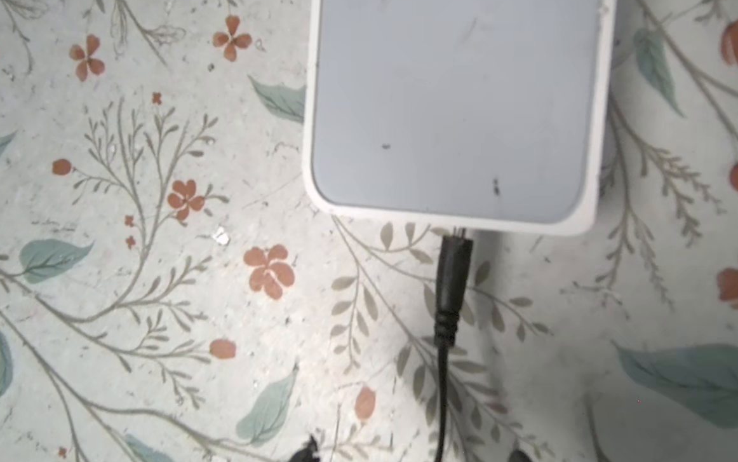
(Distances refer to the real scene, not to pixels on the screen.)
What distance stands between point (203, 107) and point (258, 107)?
1.9 centimetres

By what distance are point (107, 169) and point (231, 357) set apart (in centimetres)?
7.3

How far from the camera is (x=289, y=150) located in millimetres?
134

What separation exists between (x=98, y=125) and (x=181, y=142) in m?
0.033

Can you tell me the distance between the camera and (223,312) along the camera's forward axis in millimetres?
142

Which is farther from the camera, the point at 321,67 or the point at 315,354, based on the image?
the point at 315,354

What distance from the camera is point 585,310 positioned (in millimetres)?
109

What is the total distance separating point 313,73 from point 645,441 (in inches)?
4.88

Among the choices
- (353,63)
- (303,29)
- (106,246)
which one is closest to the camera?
(353,63)

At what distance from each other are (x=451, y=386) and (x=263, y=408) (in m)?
0.060

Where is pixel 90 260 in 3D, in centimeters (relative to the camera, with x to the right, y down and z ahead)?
(-9.4, 1.0, 15.7)

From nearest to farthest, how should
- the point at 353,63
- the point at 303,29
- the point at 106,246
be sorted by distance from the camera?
the point at 353,63 → the point at 303,29 → the point at 106,246

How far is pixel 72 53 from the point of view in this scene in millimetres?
156

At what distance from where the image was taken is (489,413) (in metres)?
0.118

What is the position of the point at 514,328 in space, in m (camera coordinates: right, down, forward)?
(0.040, 0.025, 0.115)

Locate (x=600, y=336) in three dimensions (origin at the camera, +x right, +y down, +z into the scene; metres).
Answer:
(0.062, 0.026, 0.109)

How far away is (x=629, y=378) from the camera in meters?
0.107

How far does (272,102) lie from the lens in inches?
5.31

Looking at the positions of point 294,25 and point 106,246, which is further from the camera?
point 106,246

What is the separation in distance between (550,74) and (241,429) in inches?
5.21

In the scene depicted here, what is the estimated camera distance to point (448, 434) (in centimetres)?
12.2

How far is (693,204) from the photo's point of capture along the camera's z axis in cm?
10.1

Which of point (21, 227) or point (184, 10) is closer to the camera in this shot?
point (184, 10)
